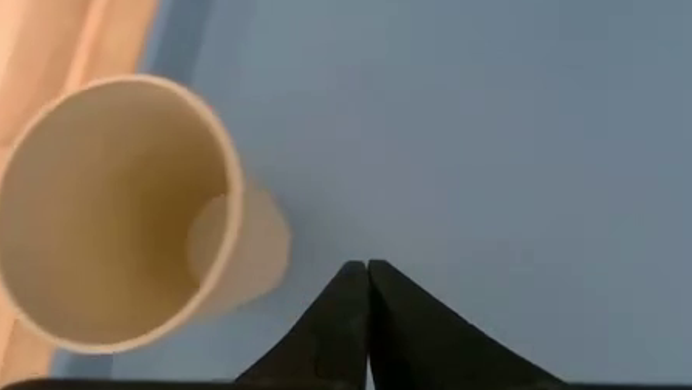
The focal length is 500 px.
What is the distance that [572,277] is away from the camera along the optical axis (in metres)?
0.203

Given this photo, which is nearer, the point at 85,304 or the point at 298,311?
the point at 85,304

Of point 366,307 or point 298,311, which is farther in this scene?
point 298,311

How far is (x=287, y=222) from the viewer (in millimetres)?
231

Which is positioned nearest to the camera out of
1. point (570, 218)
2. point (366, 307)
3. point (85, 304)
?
point (366, 307)

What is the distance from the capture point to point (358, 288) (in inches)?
3.51

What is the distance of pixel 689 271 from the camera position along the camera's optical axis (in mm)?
196

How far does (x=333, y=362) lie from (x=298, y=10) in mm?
216

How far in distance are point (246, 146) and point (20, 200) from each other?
0.110m

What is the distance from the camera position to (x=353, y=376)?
6.0cm

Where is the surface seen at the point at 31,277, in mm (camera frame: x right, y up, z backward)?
(-97, -25, -147)

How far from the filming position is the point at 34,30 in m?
0.289

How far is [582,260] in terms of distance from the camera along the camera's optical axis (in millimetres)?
203

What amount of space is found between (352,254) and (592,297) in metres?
0.097

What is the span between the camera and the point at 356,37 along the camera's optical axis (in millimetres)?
240

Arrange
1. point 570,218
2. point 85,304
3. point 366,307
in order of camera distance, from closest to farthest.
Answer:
point 366,307 → point 85,304 → point 570,218

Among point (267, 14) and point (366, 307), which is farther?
point (267, 14)

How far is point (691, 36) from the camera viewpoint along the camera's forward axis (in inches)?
8.75

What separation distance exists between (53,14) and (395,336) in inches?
12.10

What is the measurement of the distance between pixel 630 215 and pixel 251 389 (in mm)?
207

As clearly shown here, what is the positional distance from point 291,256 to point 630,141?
151 mm

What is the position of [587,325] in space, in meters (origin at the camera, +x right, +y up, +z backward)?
(0.093, -0.051, -0.199)

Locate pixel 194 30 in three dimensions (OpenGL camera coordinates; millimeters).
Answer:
(-78, 84, -252)
